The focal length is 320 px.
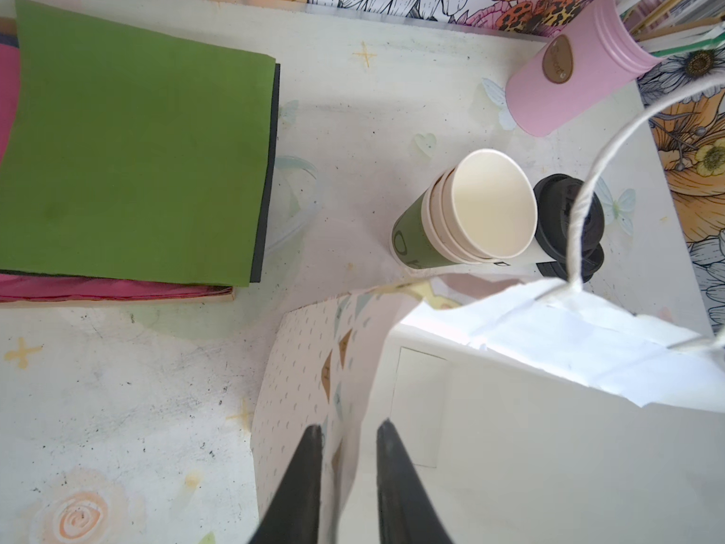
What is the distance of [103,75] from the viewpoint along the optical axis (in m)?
0.25

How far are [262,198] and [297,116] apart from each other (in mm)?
146

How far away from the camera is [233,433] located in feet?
0.98

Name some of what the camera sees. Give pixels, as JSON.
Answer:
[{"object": "white paper bag", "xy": [546, 432]}]

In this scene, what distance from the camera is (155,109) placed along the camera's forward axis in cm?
26.2

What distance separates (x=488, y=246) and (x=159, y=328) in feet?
0.98

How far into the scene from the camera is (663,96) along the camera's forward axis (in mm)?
667

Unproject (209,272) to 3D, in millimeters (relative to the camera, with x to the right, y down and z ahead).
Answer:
(-124, 0, 252)

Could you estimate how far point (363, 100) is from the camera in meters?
0.40

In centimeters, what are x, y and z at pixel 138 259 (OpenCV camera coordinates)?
(-18.2, -1.0, 25.1)

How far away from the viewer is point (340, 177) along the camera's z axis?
1.234 ft

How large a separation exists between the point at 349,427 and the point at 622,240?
0.63 m

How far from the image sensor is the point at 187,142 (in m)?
0.27

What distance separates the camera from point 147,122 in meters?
0.26

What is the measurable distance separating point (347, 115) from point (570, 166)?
381mm

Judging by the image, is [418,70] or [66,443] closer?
[66,443]

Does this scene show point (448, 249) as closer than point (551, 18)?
Yes

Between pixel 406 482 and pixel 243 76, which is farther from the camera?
pixel 243 76
